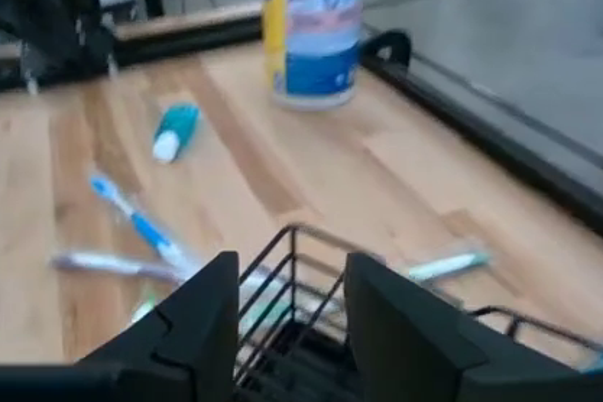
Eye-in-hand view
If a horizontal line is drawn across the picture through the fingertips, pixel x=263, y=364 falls below it.
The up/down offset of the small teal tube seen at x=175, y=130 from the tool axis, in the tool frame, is 5.8 centimetres down.
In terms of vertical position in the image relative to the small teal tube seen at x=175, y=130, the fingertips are further down.
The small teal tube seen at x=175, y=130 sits 40.3 centimetres from the gripper's fingertips.
